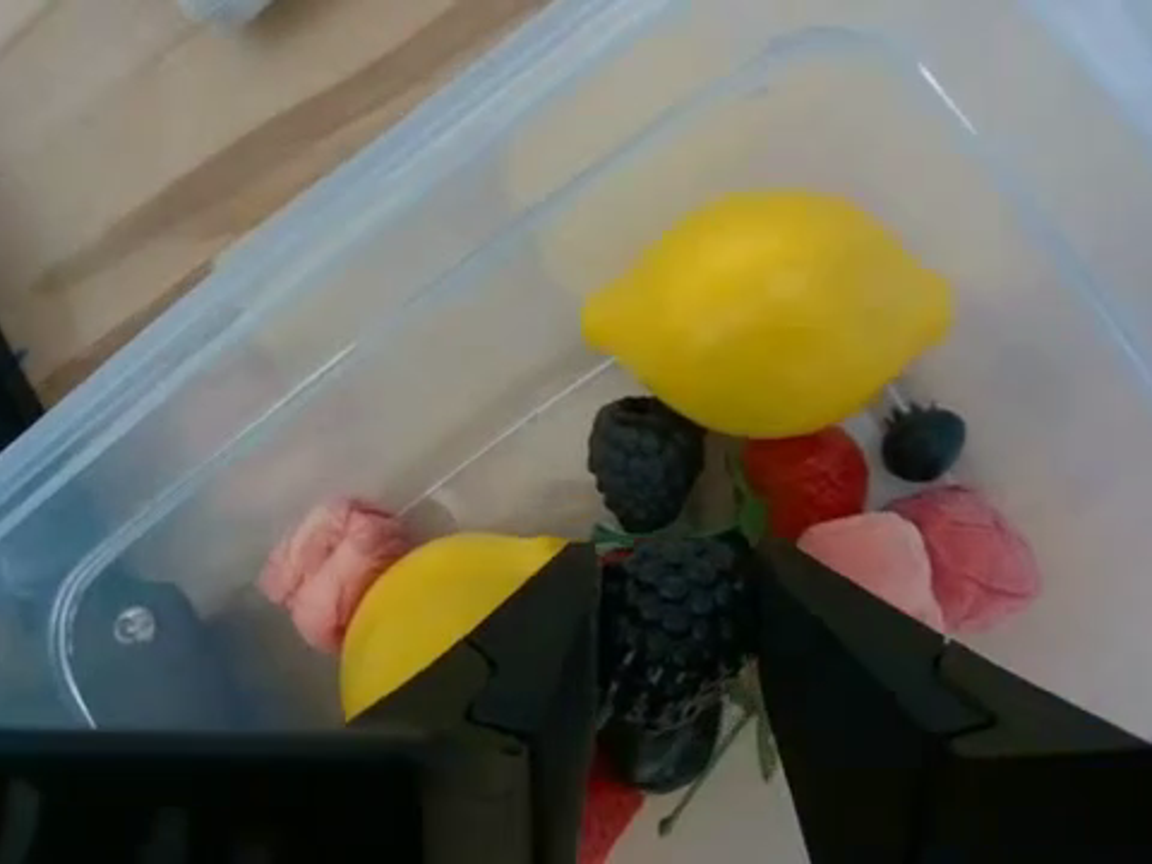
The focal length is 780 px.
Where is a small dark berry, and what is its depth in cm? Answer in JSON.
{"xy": [920, 442], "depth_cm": 15.0}
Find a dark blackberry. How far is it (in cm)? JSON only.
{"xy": [666, 630], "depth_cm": 9.7}
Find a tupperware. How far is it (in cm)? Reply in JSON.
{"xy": [169, 481], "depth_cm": 18.5}
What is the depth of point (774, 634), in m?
0.080
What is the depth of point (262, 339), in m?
0.181
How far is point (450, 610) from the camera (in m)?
0.139
